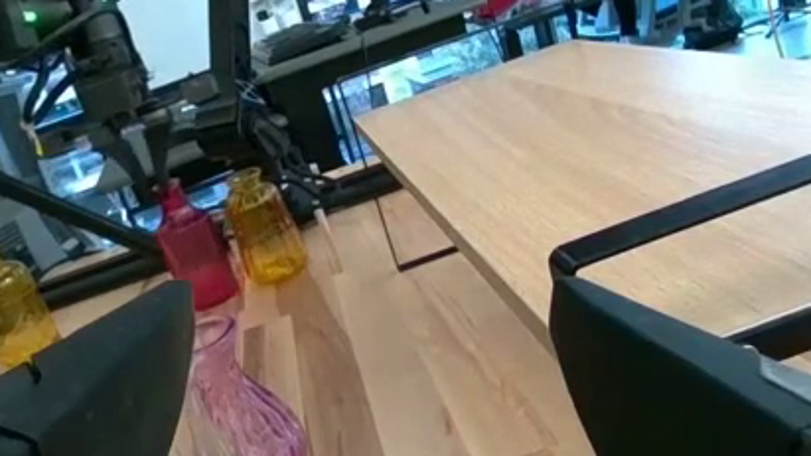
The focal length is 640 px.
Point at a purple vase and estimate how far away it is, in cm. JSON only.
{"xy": [255, 421], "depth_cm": 43.2}
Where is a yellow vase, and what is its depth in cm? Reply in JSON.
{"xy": [10, 312], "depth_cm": 62.6}
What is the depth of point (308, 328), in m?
0.534
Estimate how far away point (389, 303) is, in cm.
52.9
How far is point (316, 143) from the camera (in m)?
1.199
